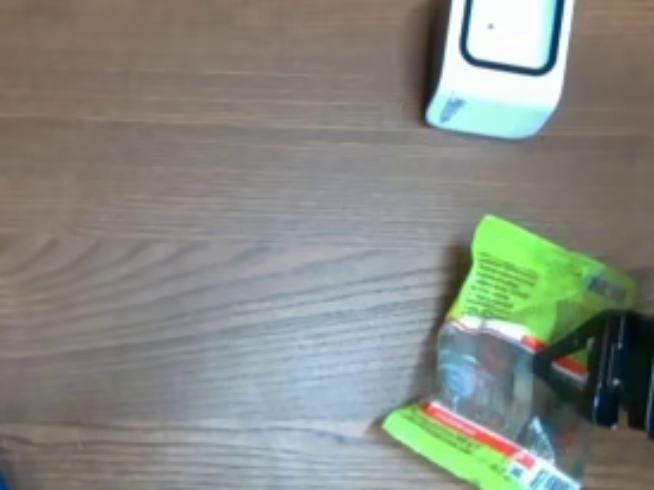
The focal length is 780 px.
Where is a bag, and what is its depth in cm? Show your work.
Position in the image: (514, 372)
Endpoints: (472, 484), (582, 255)
Span in the image = √((582 - 472)² + (484 - 255)²) = 254 px
Actual span ≈ 18.0 cm
Depth = focal length · actual span / span in the image = 780 · 18.0 / 254 = 55.3 cm
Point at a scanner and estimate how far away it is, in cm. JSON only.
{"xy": [505, 39], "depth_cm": 54.9}
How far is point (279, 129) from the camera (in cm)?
58.0
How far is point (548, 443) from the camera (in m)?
0.520
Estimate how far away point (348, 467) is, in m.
0.510
